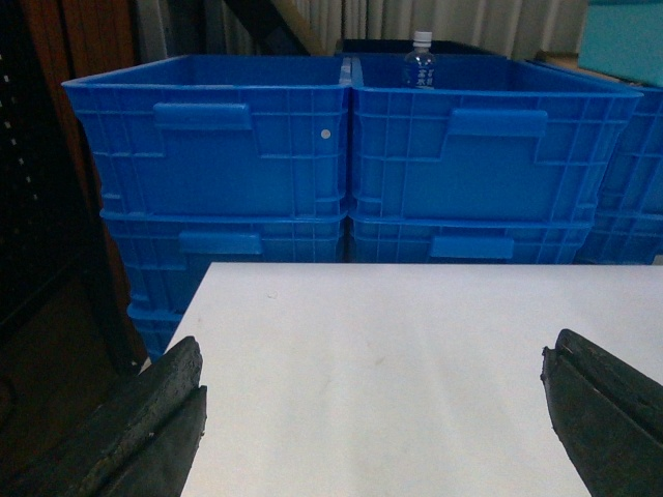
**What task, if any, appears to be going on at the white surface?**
None evident; the surface is empty

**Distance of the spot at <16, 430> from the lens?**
811mm

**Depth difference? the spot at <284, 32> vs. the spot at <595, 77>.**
654mm

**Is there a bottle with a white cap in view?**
Yes

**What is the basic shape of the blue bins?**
Rectangular box

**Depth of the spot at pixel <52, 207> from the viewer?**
833mm

